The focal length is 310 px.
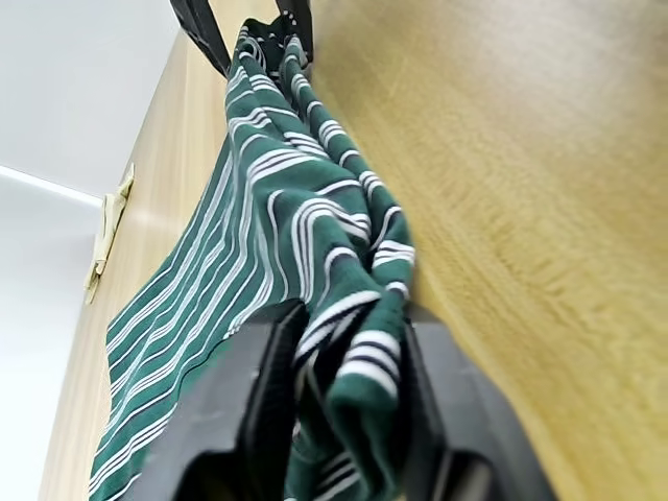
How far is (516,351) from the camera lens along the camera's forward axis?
8.3cm

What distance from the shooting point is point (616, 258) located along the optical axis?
0.241 ft

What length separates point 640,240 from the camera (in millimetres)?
71

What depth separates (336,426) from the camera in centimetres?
6.5

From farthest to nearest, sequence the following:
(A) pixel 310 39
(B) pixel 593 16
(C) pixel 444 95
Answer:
(A) pixel 310 39 > (C) pixel 444 95 > (B) pixel 593 16

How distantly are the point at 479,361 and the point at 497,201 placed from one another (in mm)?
48

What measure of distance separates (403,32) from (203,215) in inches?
7.31

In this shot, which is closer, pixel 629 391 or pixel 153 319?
pixel 629 391

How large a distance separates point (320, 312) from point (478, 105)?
91 mm

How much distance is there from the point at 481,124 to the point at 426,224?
1.49 inches

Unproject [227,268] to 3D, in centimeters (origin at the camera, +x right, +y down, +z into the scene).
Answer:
(-6.1, -0.1, 17.2)

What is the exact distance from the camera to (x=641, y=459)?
2.44 inches

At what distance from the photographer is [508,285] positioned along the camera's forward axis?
88 millimetres

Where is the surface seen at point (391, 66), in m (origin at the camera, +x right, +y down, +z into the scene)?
(0.025, -0.097, 0.150)

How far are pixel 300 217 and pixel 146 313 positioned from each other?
0.244 meters

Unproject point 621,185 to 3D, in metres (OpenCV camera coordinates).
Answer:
(0.068, -0.021, 0.076)

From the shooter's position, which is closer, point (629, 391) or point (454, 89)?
point (629, 391)

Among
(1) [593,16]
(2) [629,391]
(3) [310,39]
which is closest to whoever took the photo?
(2) [629,391]

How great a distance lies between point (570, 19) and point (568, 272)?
8.0 cm

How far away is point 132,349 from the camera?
10.72 inches

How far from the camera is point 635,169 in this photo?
75 mm

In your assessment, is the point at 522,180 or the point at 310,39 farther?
the point at 310,39

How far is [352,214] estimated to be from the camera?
0.101 m
